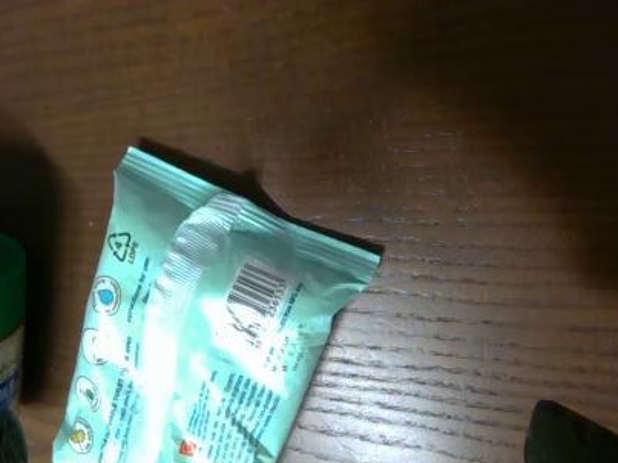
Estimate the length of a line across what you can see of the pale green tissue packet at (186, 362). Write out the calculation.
Real span ≈ 7.5 cm
Edge pixels: (84, 318), (296, 411)
Span in the image = √((296 − 84)² + (411 − 318)²) = 232 px
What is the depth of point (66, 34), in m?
0.163
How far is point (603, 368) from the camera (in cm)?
12.5
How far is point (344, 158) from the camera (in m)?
0.138
